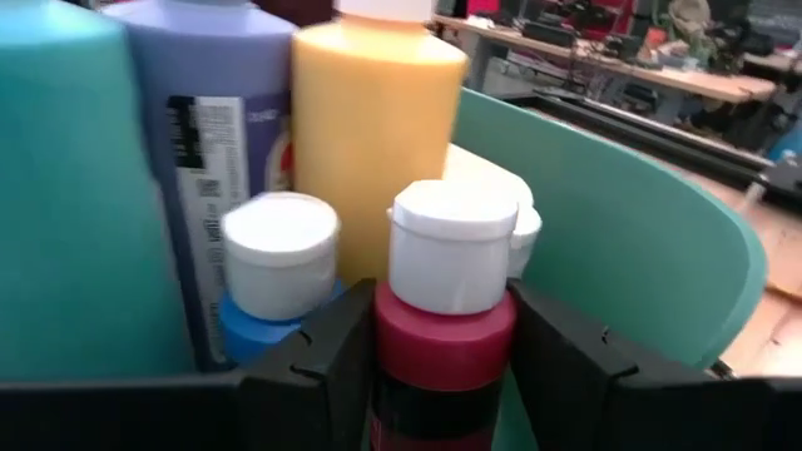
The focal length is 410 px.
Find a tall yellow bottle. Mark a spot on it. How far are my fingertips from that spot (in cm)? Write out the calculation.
Where the fingertips would meet: at (442, 299), depth ≈ 11.0 cm
Tall yellow bottle: at (377, 125), depth ≈ 10.1 cm
Ahead = object depth − fingertip depth = 10.1 − 11.0 = -0.9 cm
Right of the fingertips ≈ -1.7 cm
Down from the fingertips ≈ -4.5 cm
Straight-line distance = √(ahead² + right² + down²) = √((-0.9)² + (-1.7)² + (-4.5)²) = 4.9 cm
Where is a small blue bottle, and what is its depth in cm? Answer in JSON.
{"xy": [265, 295], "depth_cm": 9.0}
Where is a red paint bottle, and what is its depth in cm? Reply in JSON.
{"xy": [441, 328], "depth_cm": 7.8}
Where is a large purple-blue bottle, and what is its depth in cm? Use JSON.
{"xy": [227, 114], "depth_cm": 10.3}
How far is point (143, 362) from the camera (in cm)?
11.0
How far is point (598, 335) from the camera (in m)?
0.071
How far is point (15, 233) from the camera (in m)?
0.074
